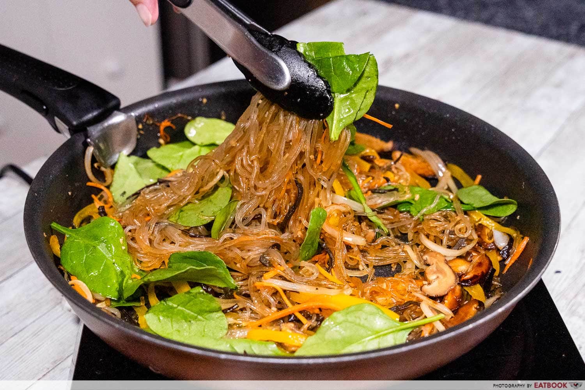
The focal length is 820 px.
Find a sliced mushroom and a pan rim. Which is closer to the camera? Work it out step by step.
Sliced mushroom: at (437, 275), depth ≈ 45.1 cm
Pan rim: at (327, 358), depth ≈ 35.8 cm
Depths: 35.8 < 45.1
Closer: pan rim
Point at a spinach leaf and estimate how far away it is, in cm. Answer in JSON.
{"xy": [358, 331], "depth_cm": 39.6}
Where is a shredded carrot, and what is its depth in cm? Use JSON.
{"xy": [290, 312], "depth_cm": 42.2}
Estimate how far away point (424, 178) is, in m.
0.541
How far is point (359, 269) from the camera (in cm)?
46.9
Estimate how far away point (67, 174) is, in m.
0.481
